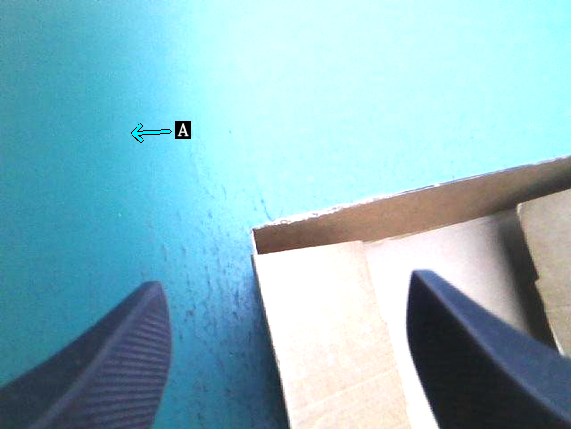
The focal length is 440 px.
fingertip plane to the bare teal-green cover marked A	29.8 cm.
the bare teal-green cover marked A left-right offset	Left 13.5 cm.
